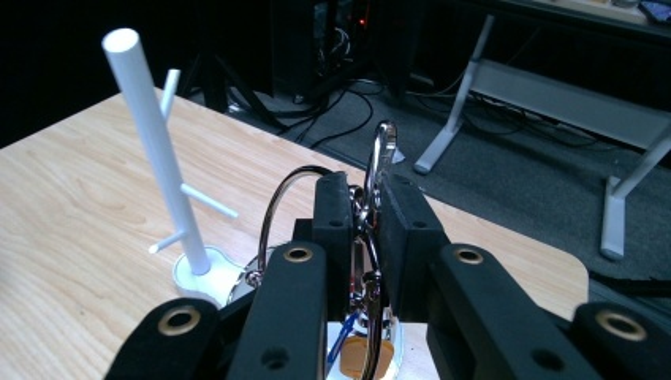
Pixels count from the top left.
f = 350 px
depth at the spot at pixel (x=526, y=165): 153.9 cm
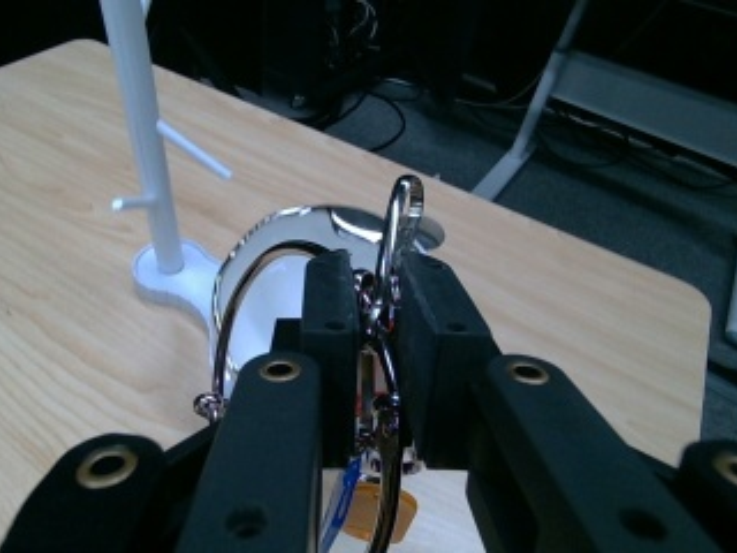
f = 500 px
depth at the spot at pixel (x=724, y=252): 152.7 cm
